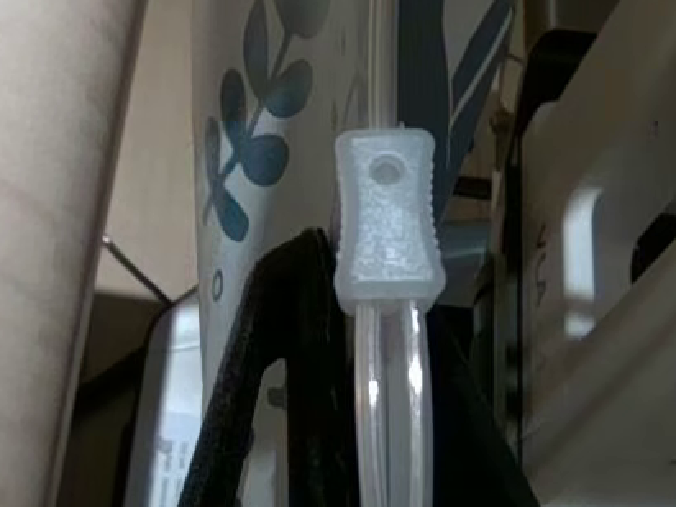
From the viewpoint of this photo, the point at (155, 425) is 30 inches away.
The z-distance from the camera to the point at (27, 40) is 11 inches.
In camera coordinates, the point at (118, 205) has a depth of 43 inches.
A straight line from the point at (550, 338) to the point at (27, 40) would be 9 inches long.
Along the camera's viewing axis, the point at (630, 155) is 15 inches out.
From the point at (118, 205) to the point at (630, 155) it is 30 inches.
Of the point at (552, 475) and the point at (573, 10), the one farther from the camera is the point at (573, 10).
